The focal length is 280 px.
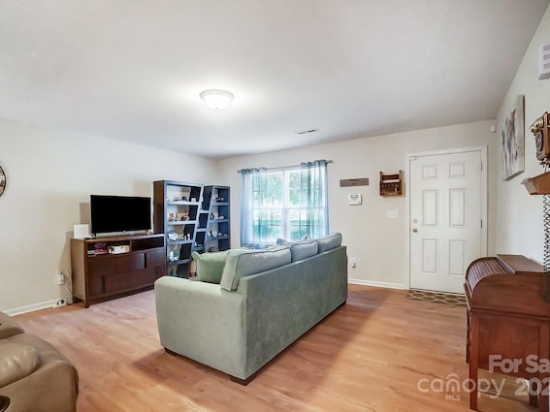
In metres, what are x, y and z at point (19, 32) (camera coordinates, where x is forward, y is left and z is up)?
(1.80, 1.62, 1.10)

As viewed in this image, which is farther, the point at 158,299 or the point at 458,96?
the point at 458,96

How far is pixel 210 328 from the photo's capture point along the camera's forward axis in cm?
208

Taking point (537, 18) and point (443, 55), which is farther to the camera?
point (443, 55)

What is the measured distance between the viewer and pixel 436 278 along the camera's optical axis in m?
4.00

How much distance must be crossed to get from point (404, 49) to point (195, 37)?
148 cm

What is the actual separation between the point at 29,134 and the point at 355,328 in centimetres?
458

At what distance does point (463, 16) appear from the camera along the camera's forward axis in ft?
5.56

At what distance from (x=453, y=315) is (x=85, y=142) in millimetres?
5336

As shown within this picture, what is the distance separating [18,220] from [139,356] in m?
2.57

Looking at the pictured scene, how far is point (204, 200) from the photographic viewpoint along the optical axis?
5.71 metres

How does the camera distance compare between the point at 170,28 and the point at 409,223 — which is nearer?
the point at 170,28

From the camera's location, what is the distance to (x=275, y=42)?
193 centimetres

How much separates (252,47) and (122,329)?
9.73 feet

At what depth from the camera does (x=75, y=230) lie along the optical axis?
3.81 m

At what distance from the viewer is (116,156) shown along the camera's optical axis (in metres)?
4.47

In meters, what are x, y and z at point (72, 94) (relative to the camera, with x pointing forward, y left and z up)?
(2.73, 1.96, 1.08)

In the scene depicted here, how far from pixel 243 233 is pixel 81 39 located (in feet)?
13.9

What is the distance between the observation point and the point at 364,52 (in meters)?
2.06

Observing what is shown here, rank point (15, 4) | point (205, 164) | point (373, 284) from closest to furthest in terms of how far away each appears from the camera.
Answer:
point (15, 4) < point (373, 284) < point (205, 164)

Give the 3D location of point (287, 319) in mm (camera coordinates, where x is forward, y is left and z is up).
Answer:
(2376, -109, -965)

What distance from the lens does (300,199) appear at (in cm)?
517

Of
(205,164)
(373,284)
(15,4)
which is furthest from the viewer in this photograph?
(205,164)
